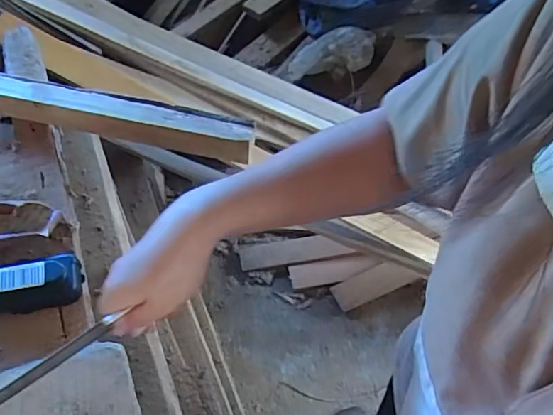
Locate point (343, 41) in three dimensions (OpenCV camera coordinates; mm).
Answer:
(175, -449, 1494)

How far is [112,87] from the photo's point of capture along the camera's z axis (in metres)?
0.843

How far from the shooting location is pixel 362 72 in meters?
1.496

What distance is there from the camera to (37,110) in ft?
1.966

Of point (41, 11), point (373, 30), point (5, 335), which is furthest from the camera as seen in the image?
point (373, 30)

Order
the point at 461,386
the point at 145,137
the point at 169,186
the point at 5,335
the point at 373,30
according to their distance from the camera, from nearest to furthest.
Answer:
the point at 461,386 → the point at 5,335 → the point at 145,137 → the point at 373,30 → the point at 169,186

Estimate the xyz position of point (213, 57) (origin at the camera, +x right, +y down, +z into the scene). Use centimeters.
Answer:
(-11.5, -26.3, 93.7)

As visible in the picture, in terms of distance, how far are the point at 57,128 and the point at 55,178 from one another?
0.077 m

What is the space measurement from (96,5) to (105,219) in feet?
1.367

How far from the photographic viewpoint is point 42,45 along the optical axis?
77.0 cm

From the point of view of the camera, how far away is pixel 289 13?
163.5cm

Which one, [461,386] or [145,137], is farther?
[145,137]

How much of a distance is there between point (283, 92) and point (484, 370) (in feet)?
2.494

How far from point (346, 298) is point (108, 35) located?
2.996 ft

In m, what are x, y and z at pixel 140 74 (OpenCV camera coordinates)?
(-0.229, -0.221, 0.868)

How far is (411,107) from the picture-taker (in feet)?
1.262

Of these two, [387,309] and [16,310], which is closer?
[16,310]

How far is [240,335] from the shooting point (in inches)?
54.07

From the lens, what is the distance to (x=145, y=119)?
58.0 centimetres

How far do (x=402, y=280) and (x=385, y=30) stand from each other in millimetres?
666

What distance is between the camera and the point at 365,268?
144.9 centimetres

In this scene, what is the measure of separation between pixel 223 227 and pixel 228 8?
1468mm
